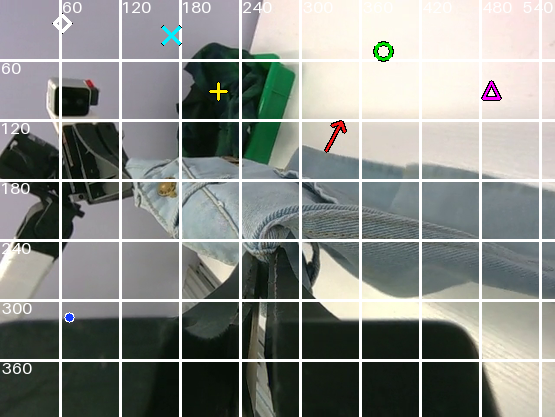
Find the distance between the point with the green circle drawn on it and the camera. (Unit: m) 0.498 m
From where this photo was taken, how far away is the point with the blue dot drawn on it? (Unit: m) 0.820 m
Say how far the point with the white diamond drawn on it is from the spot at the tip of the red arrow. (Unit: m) 0.575 m
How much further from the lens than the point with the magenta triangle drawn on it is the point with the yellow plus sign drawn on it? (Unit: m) 0.342 m
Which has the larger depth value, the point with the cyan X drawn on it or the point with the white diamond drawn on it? the point with the cyan X drawn on it
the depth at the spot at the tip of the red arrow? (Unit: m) 0.538 m
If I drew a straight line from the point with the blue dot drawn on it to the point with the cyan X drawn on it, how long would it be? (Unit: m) 0.711 m
